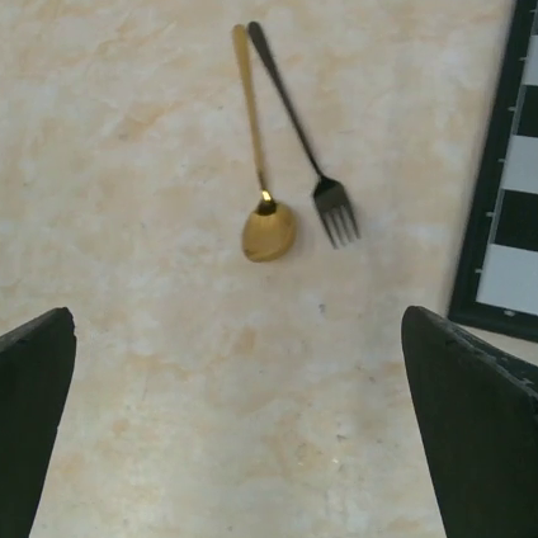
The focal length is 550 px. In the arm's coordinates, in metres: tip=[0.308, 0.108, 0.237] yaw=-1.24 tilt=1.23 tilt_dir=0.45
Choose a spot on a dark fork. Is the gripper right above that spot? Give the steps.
Dark fork: pixel (329, 194)
Spot straight below the gripper: (357, 386)
Error right in the image ≈ -0.010 m
Error up in the image ≈ 0.130 m
Image right, in the arm's axes = (cos(yaw), sin(yaw)) = (cos(-1.24), sin(-1.24)) = (0.325, -0.946)
Image up, in the arm's axes = (-sin(yaw), cos(yaw)) = (0.946, 0.325)
Move = error right × image right + error up × image up = -0.010 × (0.325, -0.946) + 0.130 × (0.946, 0.325) = (0.120, 0.052) m
Target = tip + move = (0.308, 0.108) + (0.120, 0.052) = (0.428, 0.160) m
Distance to move = √(0.120² + 0.052²) = 0.131 m
Lined up (within 0.02 m)? 0.131 ≥ 0.02, so no
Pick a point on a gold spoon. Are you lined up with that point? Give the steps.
Gold spoon: pixel (269, 232)
Spot straight below the gripper: (357, 386)
Error right in the image ≈ -0.051 m
Error up in the image ≈ 0.102 m
Image right, in the arm's axes = (cos(yaw), sin(yaw)) = (cos(-1.24), sin(-1.24)) = (0.325, -0.946)
Image up, in the arm's axes = (-sin(yaw), cos(yaw)) = (0.946, 0.325)
Move = error right × image right + error up × image up = -0.051 × (0.325, -0.946) + 0.102 × (0.946, 0.325) = (0.080, 0.081) m
Target = tip + move = (0.308, 0.108) + (0.080, 0.081) = (0.388, 0.189) m
Distance to move = √(0.080² + 0.081²) = 0.114 m
Lined up (within 0.02 m)? 0.114 ≥ 0.02, so no
